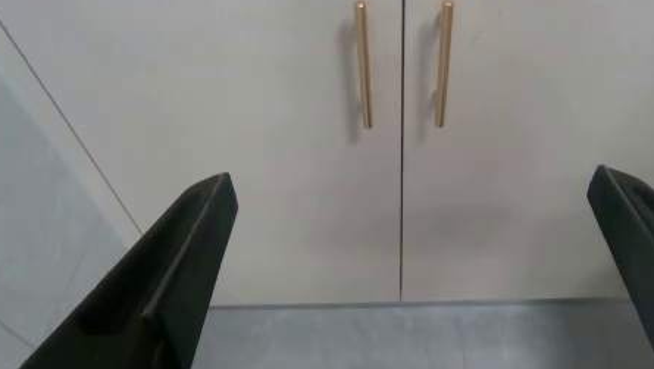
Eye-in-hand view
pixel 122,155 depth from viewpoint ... 24 in
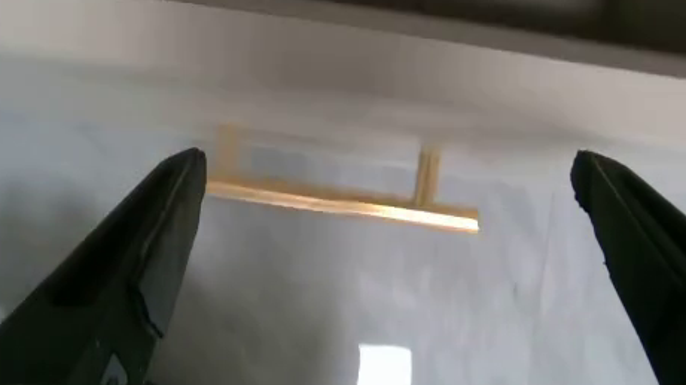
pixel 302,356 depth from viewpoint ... 26 in
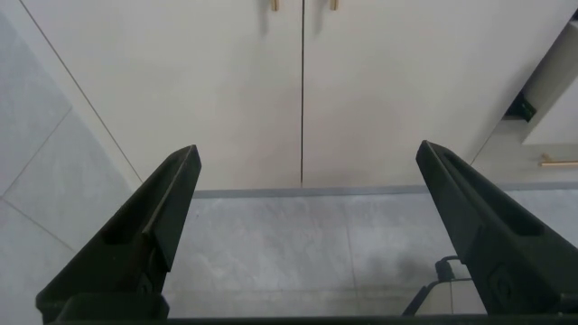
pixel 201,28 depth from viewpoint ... 17 in
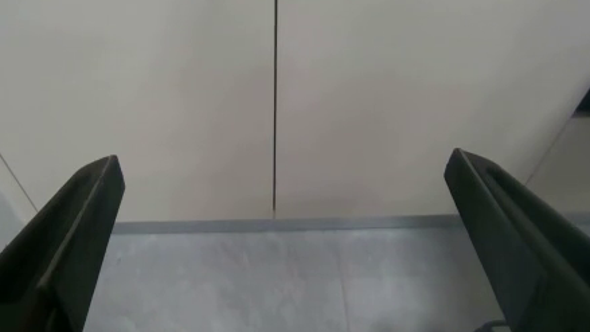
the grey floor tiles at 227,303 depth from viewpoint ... 28 in
